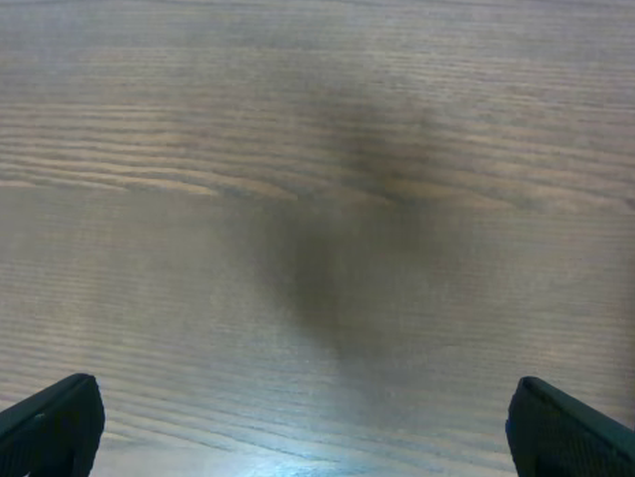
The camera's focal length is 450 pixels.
sensor-to-spot at pixel (66, 407) distance:
8.0cm
closest to lens, the spot at pixel (437, 387) or the spot at pixel (174, 47):
the spot at pixel (437, 387)
the spot at pixel (67, 82) observed depth:
38.8cm
depth order the spot at pixel (470, 354) vs the spot at pixel (585, 126) - farther:
the spot at pixel (585, 126)
the spot at pixel (67, 82) → the spot at pixel (437, 387) length:
39.7cm
camera depth of the spot at pixel (559, 196):
33.1cm
